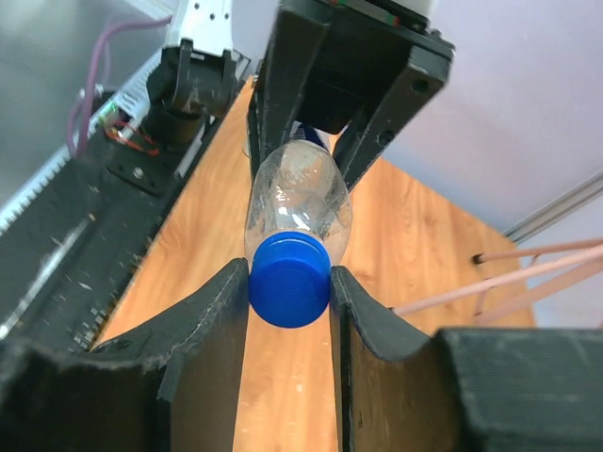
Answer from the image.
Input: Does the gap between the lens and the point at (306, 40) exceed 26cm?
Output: no
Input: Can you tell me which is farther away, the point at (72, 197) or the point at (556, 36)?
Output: the point at (556, 36)
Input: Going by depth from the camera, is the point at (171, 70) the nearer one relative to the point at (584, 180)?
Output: yes
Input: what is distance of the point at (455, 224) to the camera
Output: 84.2cm
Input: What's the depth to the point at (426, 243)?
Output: 74.5cm
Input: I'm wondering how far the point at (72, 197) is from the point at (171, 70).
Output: 17.3cm
